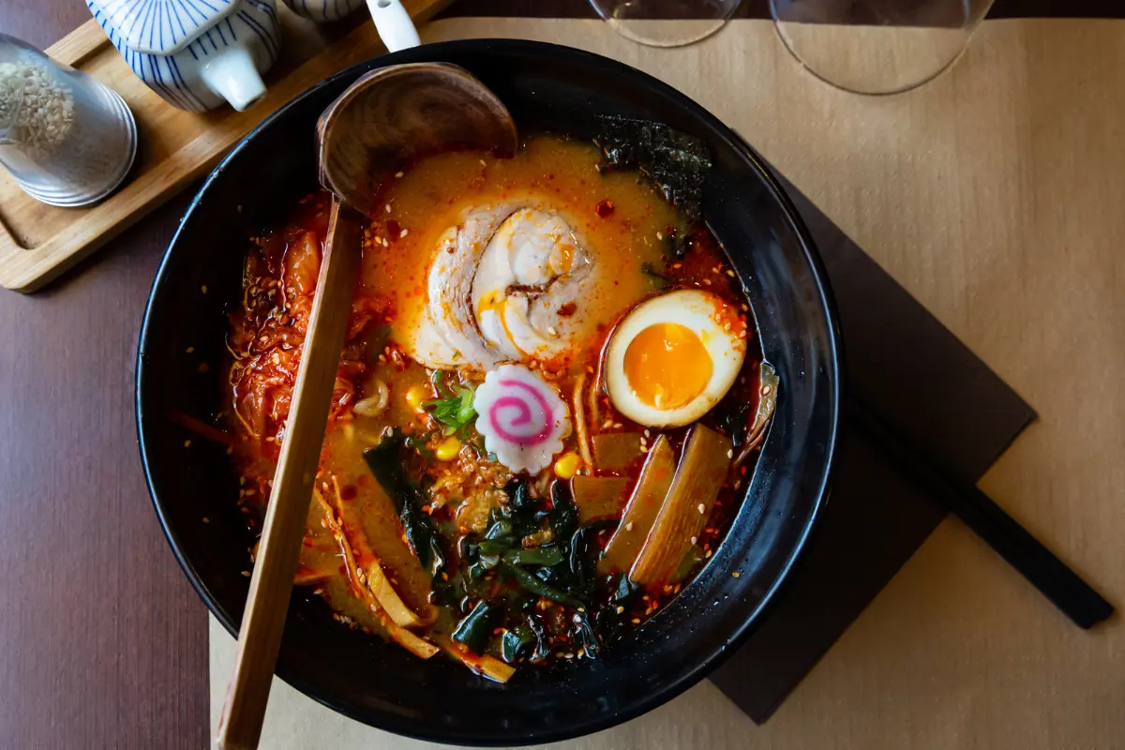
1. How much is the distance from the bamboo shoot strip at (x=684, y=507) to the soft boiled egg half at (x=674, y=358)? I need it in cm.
5 cm.
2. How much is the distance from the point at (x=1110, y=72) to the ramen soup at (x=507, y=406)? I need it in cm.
25 cm.
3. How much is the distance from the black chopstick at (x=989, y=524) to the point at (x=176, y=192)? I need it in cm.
31 cm.
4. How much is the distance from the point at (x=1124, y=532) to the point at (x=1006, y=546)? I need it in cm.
4 cm.
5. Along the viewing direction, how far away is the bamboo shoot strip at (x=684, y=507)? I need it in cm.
36 cm.
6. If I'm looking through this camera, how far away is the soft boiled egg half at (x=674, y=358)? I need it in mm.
370 mm.
